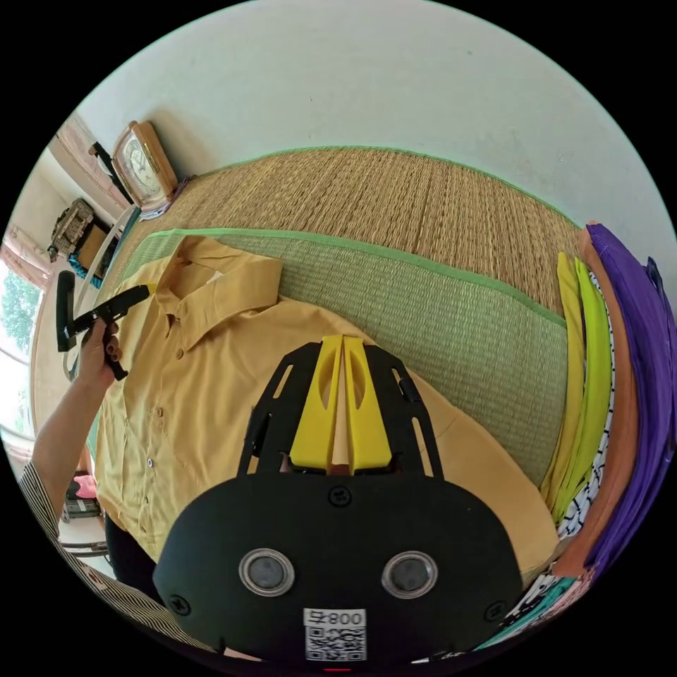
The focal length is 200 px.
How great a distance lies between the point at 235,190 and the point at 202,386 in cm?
34.6

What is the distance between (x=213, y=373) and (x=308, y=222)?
20.3 centimetres

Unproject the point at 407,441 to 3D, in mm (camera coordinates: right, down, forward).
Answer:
(23, 35, 64)

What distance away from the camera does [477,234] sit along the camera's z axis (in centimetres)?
17.3

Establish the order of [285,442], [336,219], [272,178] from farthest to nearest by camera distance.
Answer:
[272,178] > [336,219] > [285,442]

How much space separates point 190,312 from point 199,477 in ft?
0.598

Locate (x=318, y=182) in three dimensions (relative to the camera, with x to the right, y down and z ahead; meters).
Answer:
(-0.035, -0.234, 0.232)

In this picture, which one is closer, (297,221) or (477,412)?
(477,412)

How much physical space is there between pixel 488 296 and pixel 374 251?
0.119 meters

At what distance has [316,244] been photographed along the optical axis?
0.652ft

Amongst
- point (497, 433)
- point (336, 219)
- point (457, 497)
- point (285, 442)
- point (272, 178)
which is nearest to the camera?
point (457, 497)

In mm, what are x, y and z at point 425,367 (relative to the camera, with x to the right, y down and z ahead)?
(67, 19, 150)

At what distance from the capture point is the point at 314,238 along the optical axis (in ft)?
0.661

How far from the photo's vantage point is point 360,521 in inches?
1.51

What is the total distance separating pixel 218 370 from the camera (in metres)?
0.179

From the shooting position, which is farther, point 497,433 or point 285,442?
point 497,433

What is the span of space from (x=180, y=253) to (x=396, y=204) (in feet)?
0.990

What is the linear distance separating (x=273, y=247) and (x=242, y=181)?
9.41 inches

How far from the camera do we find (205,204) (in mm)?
286

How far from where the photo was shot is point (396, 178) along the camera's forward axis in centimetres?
21.1

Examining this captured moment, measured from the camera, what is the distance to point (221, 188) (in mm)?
290

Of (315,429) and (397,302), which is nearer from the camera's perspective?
(315,429)

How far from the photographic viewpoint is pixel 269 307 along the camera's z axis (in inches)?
6.68
